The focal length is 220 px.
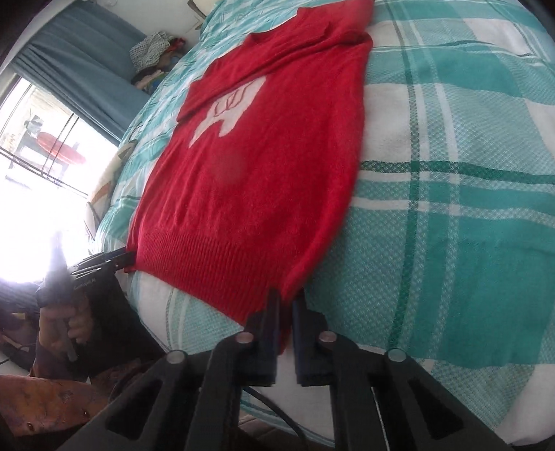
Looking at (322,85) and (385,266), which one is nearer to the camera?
(385,266)

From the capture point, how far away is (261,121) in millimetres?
180

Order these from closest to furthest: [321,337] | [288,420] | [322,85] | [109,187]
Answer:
[321,337] < [288,420] < [322,85] < [109,187]

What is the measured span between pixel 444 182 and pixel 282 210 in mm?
94

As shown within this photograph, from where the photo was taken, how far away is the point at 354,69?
0.14 metres

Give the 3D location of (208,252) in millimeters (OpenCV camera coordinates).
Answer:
(-51, 20, 158)

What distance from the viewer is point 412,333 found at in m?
0.08

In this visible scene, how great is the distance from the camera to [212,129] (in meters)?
0.24

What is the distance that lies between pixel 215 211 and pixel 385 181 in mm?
122

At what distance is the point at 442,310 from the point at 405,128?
0.10 m

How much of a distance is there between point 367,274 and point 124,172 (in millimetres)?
762

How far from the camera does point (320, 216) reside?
11.9cm

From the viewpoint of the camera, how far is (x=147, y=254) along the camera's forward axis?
220mm

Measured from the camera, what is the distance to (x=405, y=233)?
0.09 m

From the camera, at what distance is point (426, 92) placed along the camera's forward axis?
10.5cm

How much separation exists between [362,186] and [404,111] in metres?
0.06

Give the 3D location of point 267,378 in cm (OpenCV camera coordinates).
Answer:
(-0.4, 5.2, 6.3)

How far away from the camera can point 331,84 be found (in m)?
0.15

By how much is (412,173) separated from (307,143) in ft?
0.23

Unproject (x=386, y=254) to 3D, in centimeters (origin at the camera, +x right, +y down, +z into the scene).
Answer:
(5.2, 1.3, 9.6)

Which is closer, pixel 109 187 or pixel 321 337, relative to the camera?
pixel 321 337

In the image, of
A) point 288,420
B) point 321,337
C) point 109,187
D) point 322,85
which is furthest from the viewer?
point 109,187
